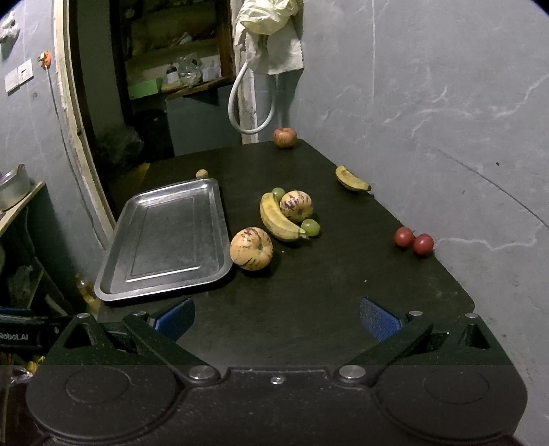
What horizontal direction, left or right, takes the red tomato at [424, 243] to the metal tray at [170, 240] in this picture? left
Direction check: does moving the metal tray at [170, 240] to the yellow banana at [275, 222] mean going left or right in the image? right
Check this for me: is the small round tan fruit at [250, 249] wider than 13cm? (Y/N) N
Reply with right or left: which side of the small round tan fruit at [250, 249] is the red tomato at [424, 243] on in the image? right
